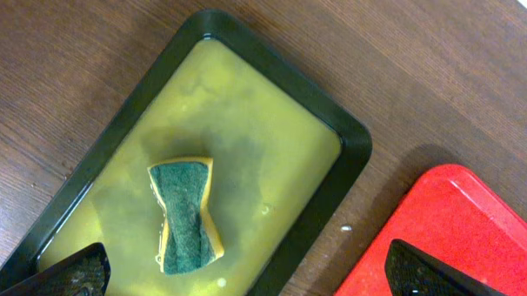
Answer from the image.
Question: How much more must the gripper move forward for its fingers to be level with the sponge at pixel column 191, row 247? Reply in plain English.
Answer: The approach-axis offset between the TCP and the sponge at pixel column 191, row 247 is 4.1 in.

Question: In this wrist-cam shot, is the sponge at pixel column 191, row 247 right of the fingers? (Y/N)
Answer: N

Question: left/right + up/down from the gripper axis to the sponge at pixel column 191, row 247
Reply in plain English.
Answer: To center the sponge at pixel column 191, row 247 on the tool axis, the gripper moves 1.8 in left and 3.8 in down.

